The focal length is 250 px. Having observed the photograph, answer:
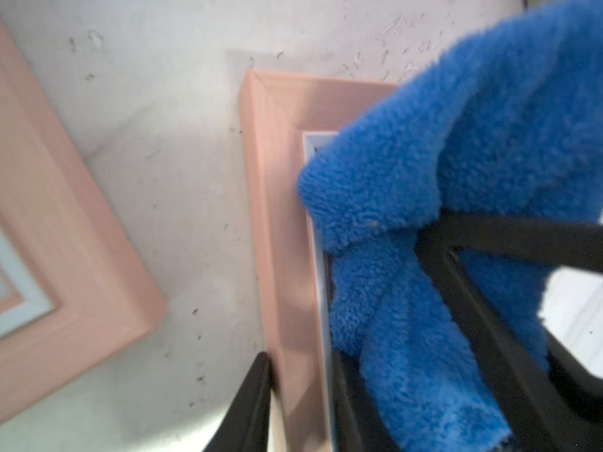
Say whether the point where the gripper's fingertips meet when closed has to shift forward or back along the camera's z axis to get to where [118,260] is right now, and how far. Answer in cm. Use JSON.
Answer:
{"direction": "back", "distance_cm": 2.3}

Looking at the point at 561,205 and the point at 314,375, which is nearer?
the point at 561,205

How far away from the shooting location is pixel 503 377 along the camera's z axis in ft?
0.222

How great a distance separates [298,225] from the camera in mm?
93

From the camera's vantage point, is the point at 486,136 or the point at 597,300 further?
the point at 597,300

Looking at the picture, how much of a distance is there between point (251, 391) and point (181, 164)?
0.071 m

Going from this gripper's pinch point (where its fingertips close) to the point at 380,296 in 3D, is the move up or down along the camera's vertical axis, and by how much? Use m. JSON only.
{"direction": "up", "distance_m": 0.026}

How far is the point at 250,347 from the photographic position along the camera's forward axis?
10.1 centimetres

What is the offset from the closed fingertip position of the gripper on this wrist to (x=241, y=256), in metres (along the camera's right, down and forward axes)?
(-0.025, -0.038, 0.001)

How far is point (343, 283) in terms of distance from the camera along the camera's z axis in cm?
9.3

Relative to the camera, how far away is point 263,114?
8.5 cm

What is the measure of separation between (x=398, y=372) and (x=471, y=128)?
2.82 inches

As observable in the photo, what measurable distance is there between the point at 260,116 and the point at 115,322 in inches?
2.77

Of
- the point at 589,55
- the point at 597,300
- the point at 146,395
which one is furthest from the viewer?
the point at 597,300

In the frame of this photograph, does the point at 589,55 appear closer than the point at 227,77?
Yes

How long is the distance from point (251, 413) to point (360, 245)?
0.186ft

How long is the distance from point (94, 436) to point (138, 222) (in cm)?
6.6

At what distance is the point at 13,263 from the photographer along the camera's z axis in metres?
0.064

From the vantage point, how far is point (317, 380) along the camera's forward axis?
9.5cm

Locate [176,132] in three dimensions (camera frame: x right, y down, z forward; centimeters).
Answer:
(-4.2, -3.0, 8.6)

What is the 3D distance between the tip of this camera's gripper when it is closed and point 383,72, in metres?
0.122

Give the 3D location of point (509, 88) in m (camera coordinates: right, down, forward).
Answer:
(0.050, -0.031, 0.059)

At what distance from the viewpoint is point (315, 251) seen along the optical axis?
0.096 metres

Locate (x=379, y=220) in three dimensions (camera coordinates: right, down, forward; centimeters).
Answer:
(2.6, -0.2, 8.2)

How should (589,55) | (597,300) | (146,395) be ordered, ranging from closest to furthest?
1. (589,55)
2. (146,395)
3. (597,300)

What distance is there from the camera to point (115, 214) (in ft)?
0.267

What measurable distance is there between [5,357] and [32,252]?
0.024 m
